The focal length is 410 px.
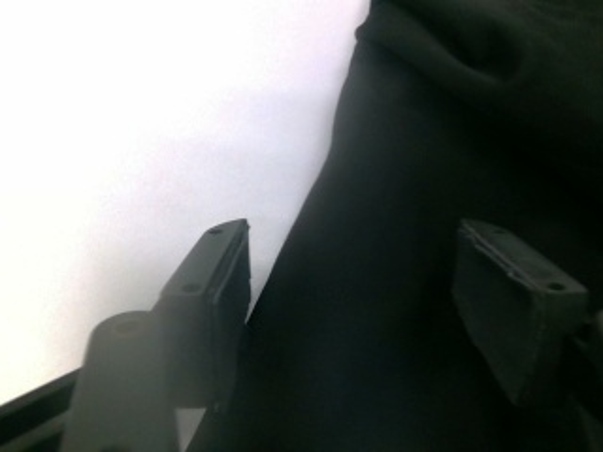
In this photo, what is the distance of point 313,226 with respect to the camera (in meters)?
0.103

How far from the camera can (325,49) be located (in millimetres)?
154

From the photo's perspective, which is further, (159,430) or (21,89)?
(21,89)

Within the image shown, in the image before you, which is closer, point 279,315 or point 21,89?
point 279,315

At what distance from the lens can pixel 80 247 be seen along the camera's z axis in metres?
0.113

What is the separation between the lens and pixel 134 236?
0.115 meters

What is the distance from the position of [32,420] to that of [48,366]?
0.047m

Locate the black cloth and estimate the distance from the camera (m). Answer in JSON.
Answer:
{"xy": [528, 142], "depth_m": 0.130}

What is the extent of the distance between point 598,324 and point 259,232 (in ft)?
0.227

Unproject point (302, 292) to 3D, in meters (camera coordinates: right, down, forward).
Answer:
(0.000, 0.016, 0.097)

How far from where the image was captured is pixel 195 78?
14.7 centimetres

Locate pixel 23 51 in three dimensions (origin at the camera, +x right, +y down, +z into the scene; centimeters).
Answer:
(-10.2, -6.4, 15.3)

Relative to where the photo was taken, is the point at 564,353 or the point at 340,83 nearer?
the point at 564,353

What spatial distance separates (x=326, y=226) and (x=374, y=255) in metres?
0.014

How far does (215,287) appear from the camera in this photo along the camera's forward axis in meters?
0.071

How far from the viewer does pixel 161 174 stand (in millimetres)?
126

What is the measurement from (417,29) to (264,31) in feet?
0.195

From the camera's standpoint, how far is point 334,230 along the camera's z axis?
0.103 meters
